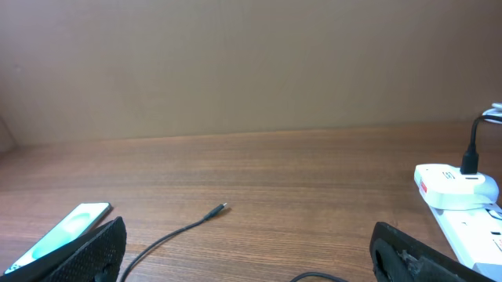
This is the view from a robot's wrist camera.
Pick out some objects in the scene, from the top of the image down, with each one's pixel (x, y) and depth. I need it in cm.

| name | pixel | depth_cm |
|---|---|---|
| white cable | [496, 110] | 50.3 |
| black USB cable | [469, 166] | 29.1 |
| white power strip | [464, 207] | 28.3 |
| smartphone | [85, 216] | 42.4 |

